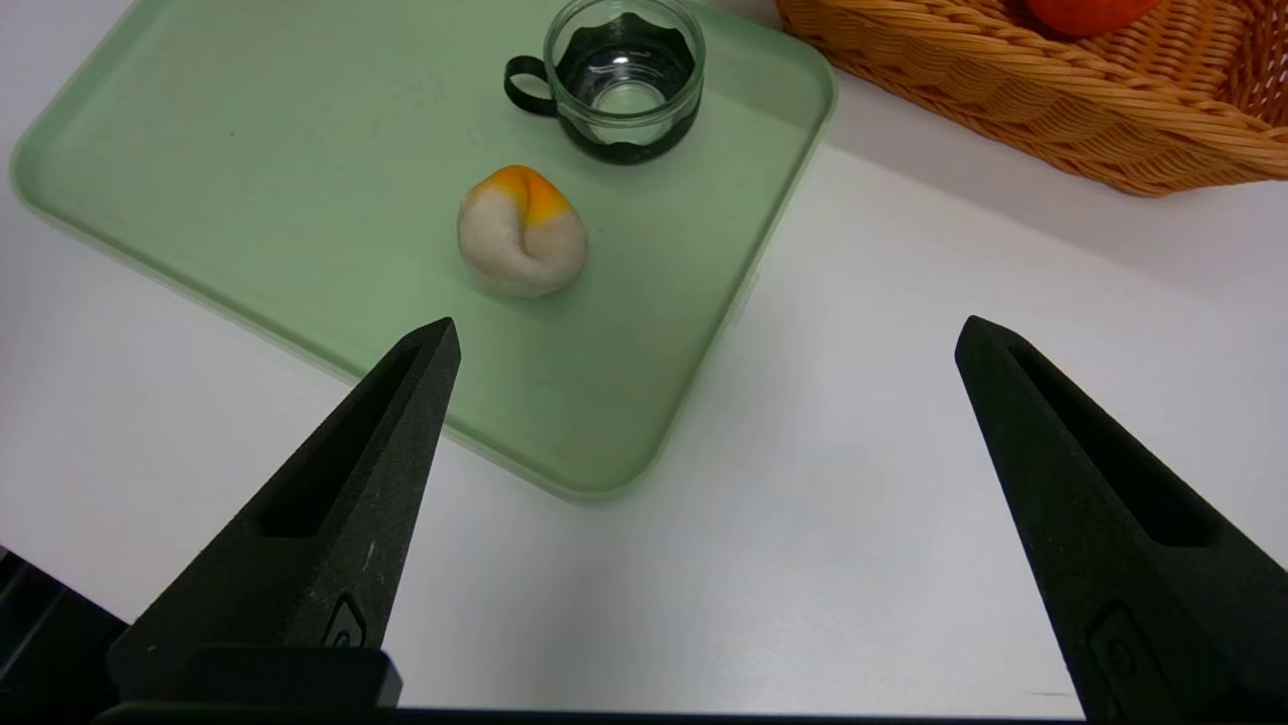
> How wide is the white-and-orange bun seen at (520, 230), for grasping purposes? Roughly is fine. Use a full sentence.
Measured across, the white-and-orange bun seen at (520, 230) comes to 6 cm.
